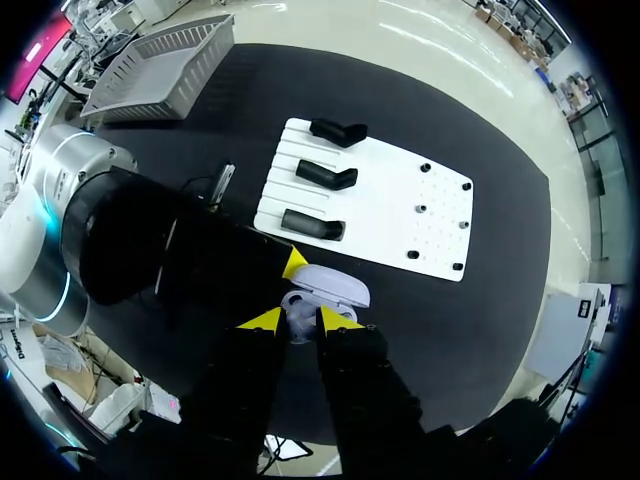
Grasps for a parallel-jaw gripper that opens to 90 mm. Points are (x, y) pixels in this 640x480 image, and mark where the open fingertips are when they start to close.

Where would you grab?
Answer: [[307, 245], [316, 209]]

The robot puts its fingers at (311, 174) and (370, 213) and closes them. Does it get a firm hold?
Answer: No

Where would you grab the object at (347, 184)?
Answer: [[291, 168], [358, 186]]

